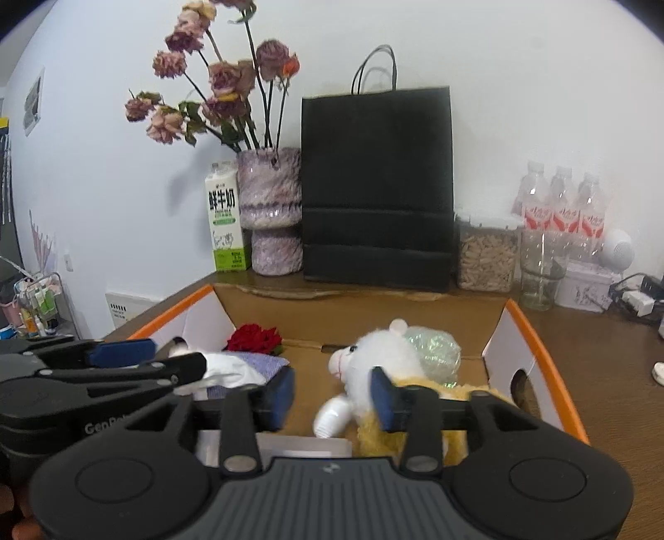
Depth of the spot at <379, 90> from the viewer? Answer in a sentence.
It's 488 mm away.
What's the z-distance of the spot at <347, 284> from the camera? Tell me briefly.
530 mm.
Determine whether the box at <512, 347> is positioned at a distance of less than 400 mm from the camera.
yes
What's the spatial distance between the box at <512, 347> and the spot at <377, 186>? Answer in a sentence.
I'd say 329 mm.
